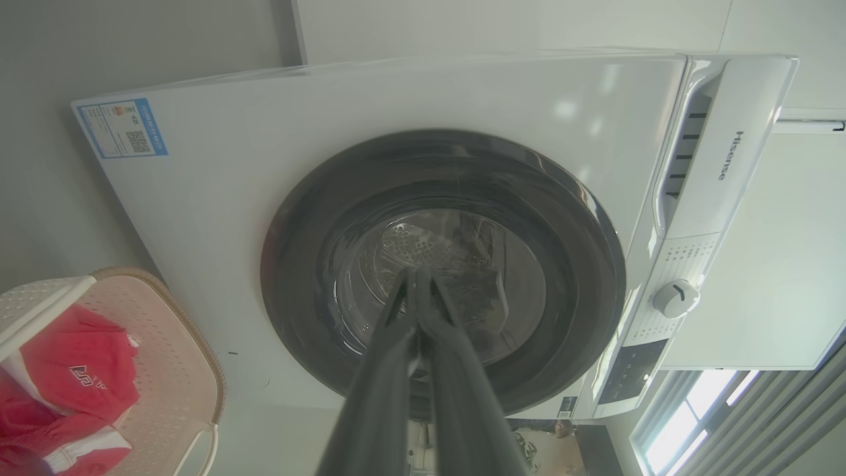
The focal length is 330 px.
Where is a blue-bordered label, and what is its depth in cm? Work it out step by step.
Location: (119, 121)
Edge pixels: (119, 101), (125, 156)
Span in pixels = sqrt((125 - 119)**2 + (156 - 101)**2) = 55 px
True span ~ 6.9 cm
Distance = focal length * true span / span in pixels = 330 * 6.9 / 55 = 41.4 cm
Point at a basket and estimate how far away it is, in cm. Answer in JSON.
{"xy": [174, 412], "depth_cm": 47.6}
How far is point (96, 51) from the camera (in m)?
0.434
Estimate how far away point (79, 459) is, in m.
0.307
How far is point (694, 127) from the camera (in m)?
0.337
